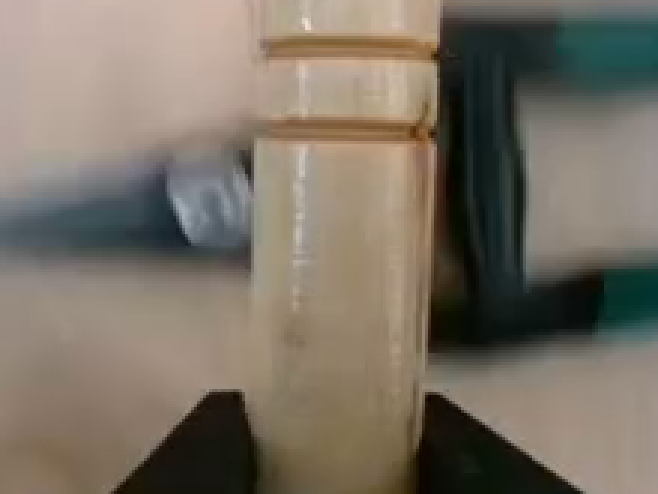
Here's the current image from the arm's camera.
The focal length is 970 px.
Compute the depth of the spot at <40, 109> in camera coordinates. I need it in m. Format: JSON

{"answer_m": 0.131}

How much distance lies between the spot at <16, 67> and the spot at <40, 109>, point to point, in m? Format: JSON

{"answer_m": 0.007}

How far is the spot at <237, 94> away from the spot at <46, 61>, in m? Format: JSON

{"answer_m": 0.027}

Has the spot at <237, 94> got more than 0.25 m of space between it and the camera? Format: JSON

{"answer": false}

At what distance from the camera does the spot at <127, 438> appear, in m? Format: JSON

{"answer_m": 0.132}

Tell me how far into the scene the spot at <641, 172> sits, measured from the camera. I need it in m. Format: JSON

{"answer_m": 0.147}

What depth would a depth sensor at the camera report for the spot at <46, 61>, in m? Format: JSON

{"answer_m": 0.132}

